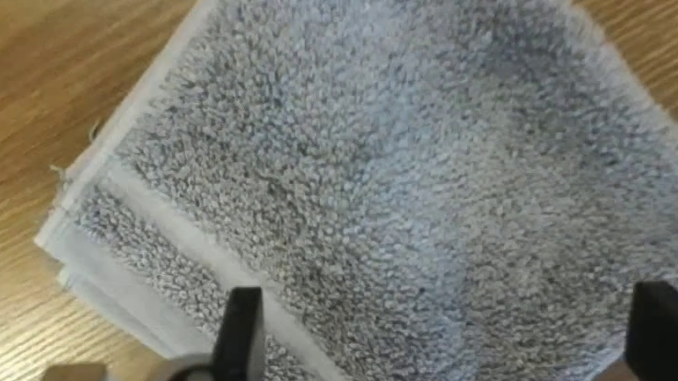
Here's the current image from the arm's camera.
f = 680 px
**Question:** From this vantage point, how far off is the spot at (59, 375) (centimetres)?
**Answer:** around 10.9 centimetres

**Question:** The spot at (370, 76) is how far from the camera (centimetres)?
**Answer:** around 22.8 centimetres

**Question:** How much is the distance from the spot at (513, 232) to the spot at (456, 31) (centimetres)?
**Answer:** around 7.3 centimetres

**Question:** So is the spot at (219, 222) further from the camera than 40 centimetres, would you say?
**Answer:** no

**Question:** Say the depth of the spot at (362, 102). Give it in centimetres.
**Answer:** around 23.0 centimetres

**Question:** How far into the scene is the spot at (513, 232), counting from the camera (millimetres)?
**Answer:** around 240 millimetres

